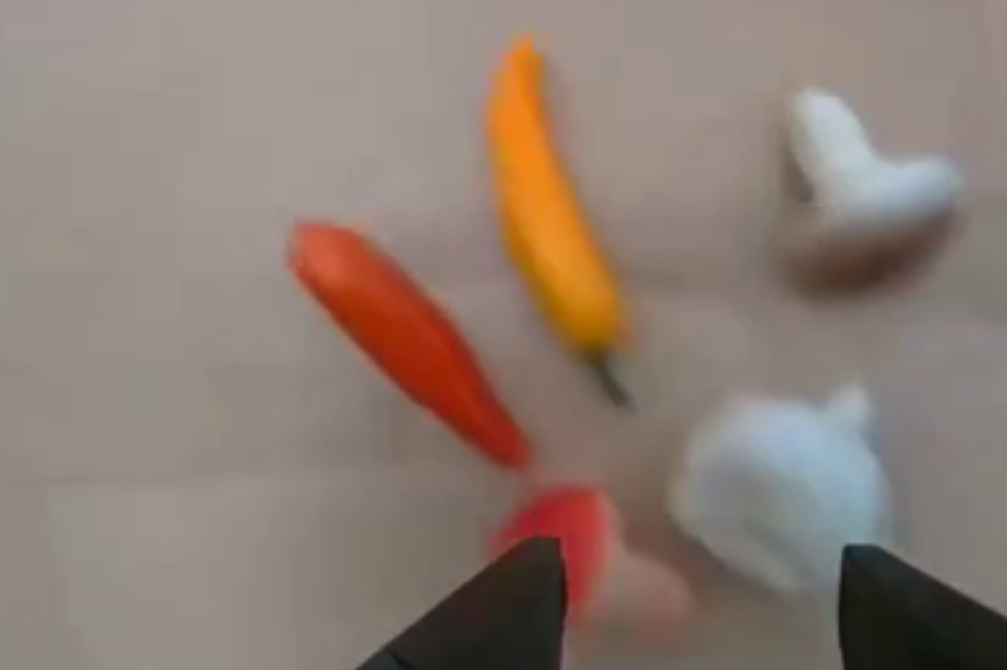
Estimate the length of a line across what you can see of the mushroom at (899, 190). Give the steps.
True size ≈ 2.4 cm
Endpoints: (809, 190), (958, 190)
Size in the image = 958 − 809 = 149 px
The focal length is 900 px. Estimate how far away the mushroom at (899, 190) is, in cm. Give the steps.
Depth = focal length × true size / size in the image = 900 × 2.4 / 149 = 14.5 cm
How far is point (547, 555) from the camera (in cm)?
9.9
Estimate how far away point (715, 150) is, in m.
0.16
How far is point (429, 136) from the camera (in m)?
0.16
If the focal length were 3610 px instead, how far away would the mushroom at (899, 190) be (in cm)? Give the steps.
Depth = focal length × true size / size in the image = 3610 × 2.4 / 149 = 58.1 cm
